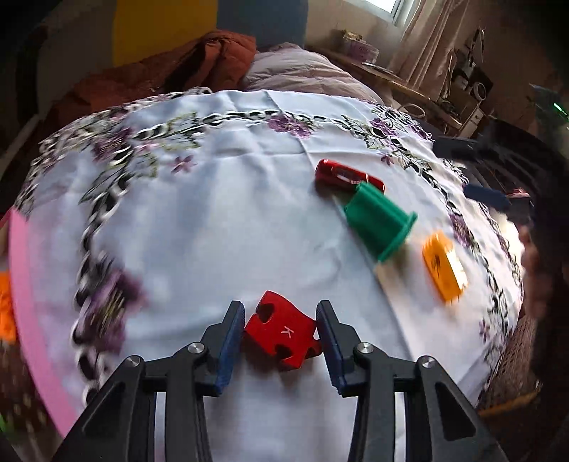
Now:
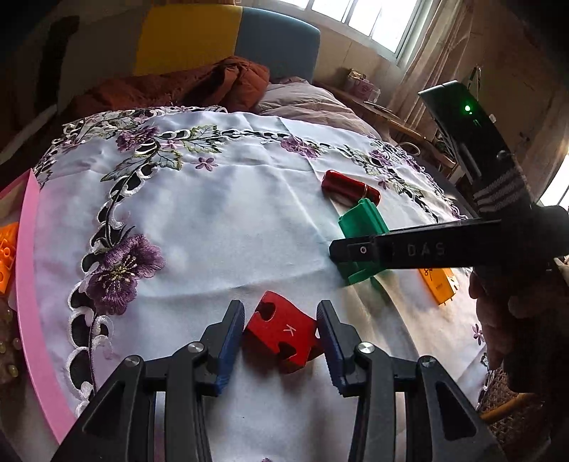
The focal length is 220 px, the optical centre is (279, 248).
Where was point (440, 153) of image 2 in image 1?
[445, 114]
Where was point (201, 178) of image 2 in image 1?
[178, 184]
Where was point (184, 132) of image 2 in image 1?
[161, 128]
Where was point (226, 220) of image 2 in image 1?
[207, 235]
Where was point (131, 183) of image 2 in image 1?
[109, 202]
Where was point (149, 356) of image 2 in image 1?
hidden
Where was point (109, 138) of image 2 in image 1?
[84, 149]
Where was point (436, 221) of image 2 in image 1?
[445, 199]
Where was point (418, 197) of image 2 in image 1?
[425, 171]
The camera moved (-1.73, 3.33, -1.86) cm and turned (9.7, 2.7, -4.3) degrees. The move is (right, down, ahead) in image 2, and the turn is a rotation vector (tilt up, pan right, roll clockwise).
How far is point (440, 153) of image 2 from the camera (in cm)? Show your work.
In image 1: (445, 114)
Lens distortion: too large to triangulate
Depth by eye ≈ 121.4 cm
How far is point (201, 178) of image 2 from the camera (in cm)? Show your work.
In image 1: (178, 184)
Lens distortion: too large to triangulate
Depth by eye ≈ 19.0 cm
